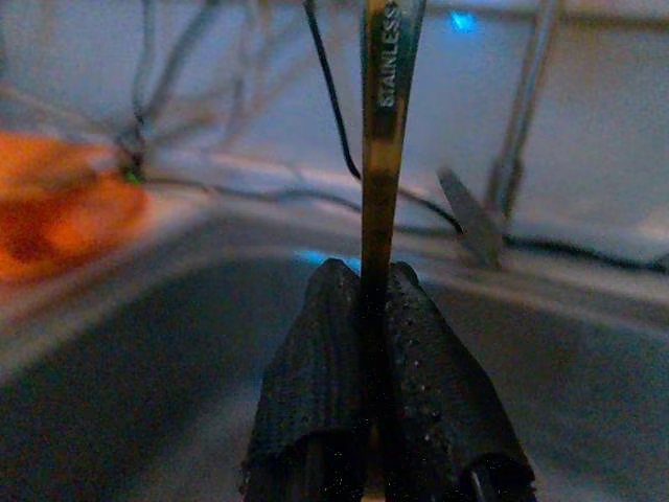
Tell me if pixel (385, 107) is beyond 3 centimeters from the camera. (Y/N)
Y.

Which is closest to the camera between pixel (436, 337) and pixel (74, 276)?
Pixel (436, 337).

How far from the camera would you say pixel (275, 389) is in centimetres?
6 centimeters.

